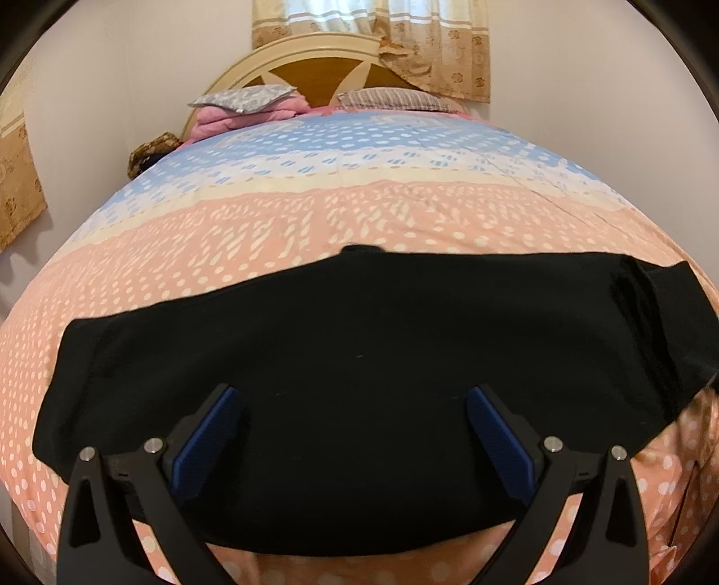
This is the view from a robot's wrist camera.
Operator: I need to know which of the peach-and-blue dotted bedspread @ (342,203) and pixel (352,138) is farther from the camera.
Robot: pixel (352,138)
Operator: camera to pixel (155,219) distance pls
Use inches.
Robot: 13 inches
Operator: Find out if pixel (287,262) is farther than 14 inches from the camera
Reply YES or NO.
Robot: NO
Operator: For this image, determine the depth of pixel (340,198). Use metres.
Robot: 0.31 metres
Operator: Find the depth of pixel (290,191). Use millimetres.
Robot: 339 millimetres
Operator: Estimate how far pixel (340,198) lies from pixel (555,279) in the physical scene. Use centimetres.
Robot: 24 centimetres
